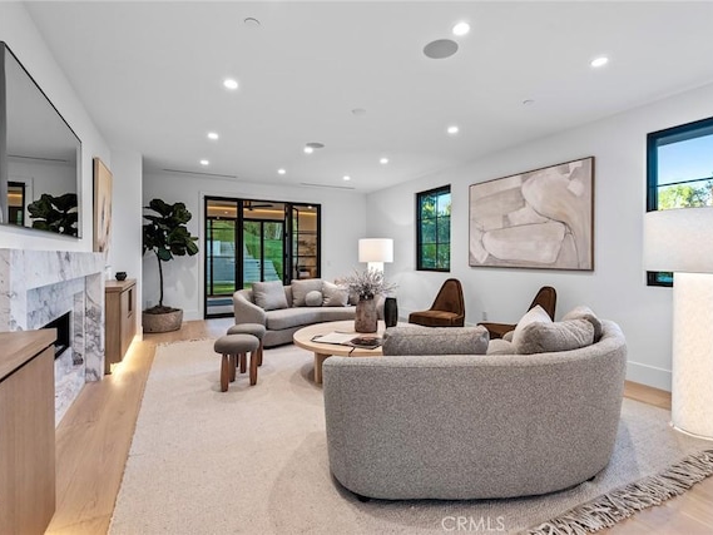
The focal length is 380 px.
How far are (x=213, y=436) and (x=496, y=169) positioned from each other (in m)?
4.51

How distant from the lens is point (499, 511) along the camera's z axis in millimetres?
1721

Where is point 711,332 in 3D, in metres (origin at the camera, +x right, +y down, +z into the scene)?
(2.31, 0.42, 2.40)

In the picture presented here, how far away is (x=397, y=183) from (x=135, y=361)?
16.8ft

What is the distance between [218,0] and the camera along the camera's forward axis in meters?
2.18

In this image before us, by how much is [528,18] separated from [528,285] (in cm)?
313

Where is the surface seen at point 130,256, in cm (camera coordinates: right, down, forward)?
(-315, -16, 540)

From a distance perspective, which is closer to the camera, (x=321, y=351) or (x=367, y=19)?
(x=367, y=19)

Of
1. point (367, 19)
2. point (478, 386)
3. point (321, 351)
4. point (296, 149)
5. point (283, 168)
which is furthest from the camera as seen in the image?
point (283, 168)

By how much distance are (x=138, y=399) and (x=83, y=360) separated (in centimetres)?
83

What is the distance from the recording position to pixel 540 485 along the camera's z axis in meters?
1.76

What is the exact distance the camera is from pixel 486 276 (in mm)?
5213

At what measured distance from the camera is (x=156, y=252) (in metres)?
6.24

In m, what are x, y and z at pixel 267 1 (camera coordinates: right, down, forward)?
(-0.51, -1.52, 2.18)

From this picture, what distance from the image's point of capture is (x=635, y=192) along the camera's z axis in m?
3.51

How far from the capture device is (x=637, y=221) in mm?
3516

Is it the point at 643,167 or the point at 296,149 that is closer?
the point at 643,167

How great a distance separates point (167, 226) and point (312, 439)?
15.7 feet

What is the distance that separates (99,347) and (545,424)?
3.78m

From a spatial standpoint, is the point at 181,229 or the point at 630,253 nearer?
the point at 630,253

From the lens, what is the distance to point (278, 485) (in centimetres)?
194

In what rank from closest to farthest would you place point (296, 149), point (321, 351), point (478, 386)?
point (478, 386)
point (321, 351)
point (296, 149)

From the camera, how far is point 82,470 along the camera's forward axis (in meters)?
2.12
